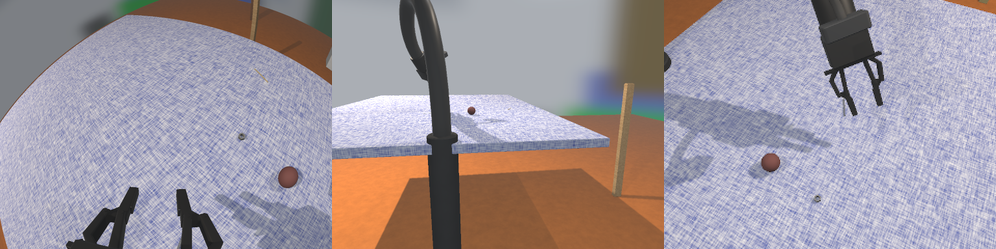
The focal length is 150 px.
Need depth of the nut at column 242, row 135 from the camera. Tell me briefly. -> Looks like 0.282 m.
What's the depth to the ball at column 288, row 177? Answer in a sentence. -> The ball at column 288, row 177 sits about 0.189 m away.
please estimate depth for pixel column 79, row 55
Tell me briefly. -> 0.674 m from the camera.
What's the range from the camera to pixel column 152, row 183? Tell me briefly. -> 0.272 m.
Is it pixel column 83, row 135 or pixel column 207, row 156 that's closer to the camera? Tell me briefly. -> Looks like pixel column 207, row 156.
